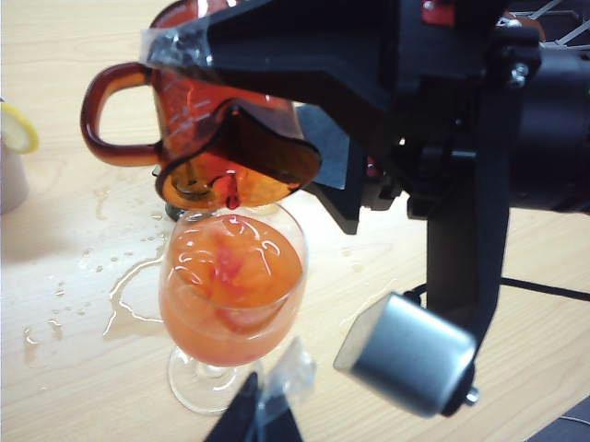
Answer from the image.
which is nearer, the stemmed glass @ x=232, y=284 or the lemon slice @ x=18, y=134 stemmed glass
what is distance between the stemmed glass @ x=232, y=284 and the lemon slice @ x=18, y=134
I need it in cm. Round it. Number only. 24
